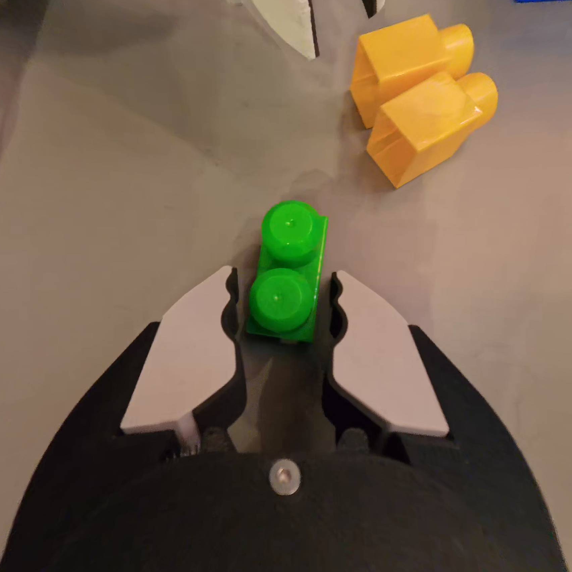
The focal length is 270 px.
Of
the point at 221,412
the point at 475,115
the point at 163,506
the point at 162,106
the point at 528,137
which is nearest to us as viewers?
the point at 163,506

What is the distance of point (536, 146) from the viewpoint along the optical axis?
0.16m

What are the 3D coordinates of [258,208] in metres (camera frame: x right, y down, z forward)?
(-0.017, -0.046, 0.161)

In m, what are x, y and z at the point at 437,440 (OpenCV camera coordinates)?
(0.034, 0.035, 0.061)

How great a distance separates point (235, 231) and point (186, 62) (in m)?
0.13

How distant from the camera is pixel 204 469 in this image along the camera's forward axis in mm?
51

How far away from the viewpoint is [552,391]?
130 mm

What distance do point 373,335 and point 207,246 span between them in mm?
110

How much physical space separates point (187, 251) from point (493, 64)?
0.22 meters

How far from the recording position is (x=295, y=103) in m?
0.17

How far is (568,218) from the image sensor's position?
0.479 feet

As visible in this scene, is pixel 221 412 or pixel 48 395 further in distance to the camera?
pixel 48 395

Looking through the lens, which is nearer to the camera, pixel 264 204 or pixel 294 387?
pixel 294 387

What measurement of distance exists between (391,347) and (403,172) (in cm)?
10.2

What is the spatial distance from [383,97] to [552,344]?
0.499 feet

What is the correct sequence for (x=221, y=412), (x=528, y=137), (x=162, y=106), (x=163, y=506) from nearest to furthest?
(x=163, y=506) < (x=221, y=412) < (x=528, y=137) < (x=162, y=106)

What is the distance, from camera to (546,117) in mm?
159

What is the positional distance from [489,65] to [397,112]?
0.316 ft

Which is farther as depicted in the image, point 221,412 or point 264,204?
point 264,204

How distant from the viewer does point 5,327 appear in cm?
15.6

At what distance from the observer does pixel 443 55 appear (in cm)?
13.6

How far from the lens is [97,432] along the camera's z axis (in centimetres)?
6.0

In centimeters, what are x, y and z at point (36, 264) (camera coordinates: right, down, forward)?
(-15.2, -1.3, 16.3)
